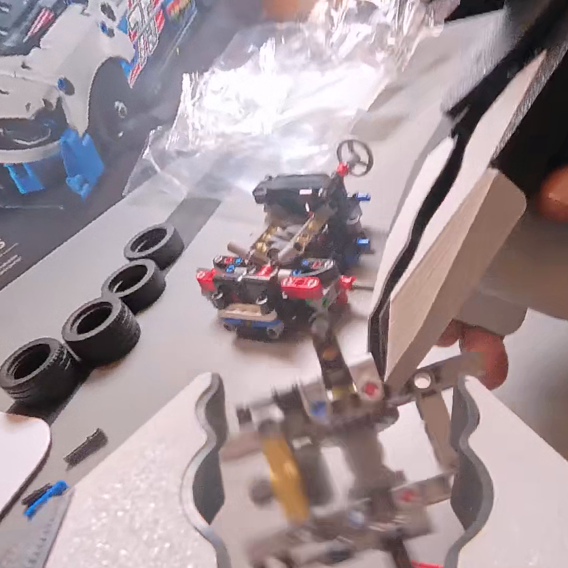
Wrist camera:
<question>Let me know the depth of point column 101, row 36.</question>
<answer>536 mm from the camera.</answer>
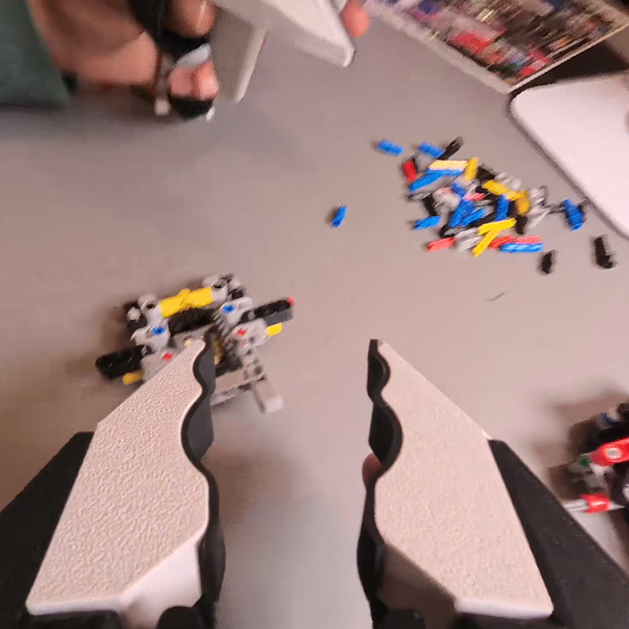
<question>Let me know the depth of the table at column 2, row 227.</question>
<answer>244 mm from the camera.</answer>
